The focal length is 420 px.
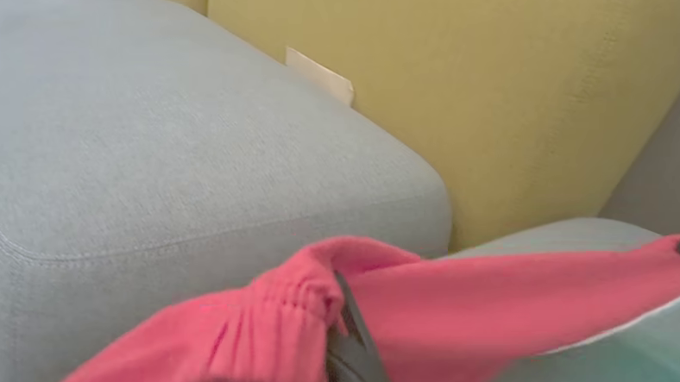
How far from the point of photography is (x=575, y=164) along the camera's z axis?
588mm

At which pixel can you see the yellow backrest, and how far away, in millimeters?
(448,46), 644 millimeters

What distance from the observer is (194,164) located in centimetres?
42.7

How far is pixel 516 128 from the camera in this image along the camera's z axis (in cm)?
57.6

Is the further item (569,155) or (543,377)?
(569,155)

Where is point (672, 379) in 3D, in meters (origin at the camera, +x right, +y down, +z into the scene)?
(0.218, 0.123, 0.269)

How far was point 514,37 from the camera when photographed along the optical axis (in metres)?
0.567

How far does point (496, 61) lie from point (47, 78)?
581 mm

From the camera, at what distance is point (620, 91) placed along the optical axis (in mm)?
543

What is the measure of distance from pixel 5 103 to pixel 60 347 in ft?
1.080

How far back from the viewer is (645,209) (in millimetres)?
740

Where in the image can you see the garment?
(491,305)

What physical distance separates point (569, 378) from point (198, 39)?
2.723 feet

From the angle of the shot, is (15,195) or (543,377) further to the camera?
(15,195)

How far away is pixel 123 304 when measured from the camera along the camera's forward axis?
12.96 inches

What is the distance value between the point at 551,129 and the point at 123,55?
613 millimetres

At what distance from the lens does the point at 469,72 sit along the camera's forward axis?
0.619 meters

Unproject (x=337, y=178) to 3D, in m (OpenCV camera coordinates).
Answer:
(-0.003, -0.013, 0.493)

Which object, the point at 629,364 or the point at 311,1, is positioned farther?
the point at 311,1
